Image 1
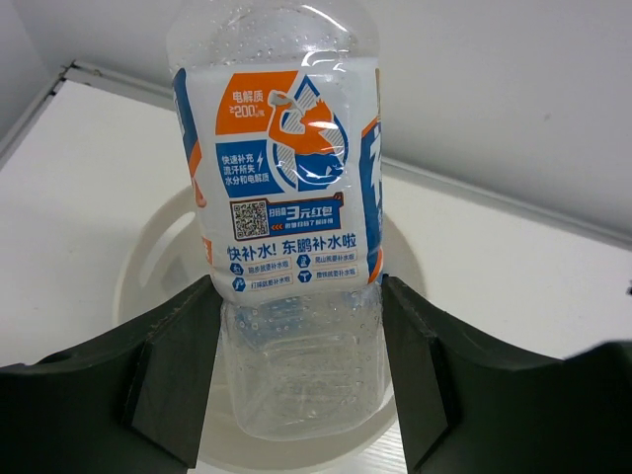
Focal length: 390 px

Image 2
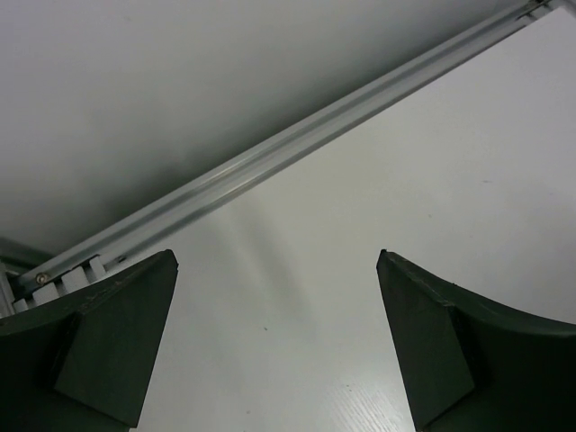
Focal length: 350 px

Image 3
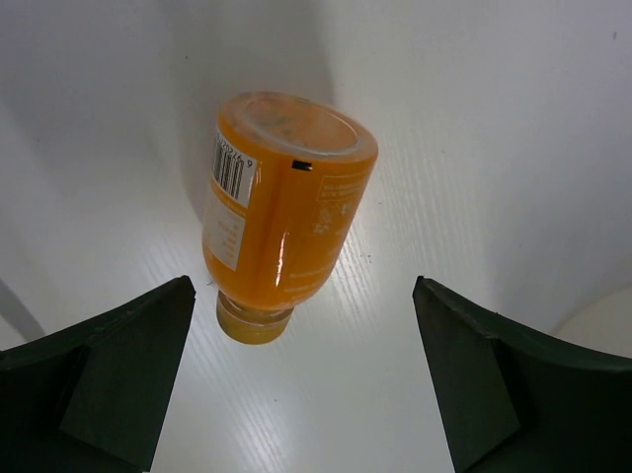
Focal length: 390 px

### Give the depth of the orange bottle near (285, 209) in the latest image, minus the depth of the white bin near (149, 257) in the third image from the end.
-10.9 cm.

